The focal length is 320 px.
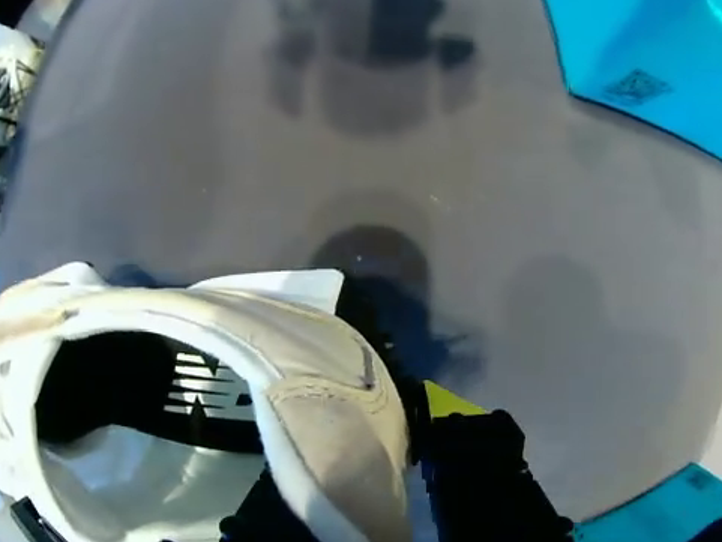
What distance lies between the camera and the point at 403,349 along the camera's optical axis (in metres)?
0.18

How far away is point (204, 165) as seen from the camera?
18.0cm

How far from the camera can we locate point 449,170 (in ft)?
0.57

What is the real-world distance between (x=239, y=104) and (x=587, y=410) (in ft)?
1.10

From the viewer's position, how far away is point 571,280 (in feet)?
0.58

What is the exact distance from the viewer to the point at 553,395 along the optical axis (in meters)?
0.18

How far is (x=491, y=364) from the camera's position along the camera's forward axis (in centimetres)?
18.2

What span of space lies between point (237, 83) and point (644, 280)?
33.4cm

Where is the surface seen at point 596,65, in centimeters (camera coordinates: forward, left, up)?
(12.9, -14.8, 13.6)

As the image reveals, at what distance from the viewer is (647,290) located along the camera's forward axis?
0.569ft

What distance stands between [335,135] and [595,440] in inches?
12.14

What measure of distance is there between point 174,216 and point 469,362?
212mm

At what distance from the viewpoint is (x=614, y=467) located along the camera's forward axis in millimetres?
185

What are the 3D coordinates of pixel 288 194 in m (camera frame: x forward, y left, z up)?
(0.179, 0.043, 0.045)

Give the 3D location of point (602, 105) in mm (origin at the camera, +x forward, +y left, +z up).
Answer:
(165, -182, 129)

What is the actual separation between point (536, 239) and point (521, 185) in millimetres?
36

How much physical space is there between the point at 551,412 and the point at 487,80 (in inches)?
9.40

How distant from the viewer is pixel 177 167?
7.11 inches
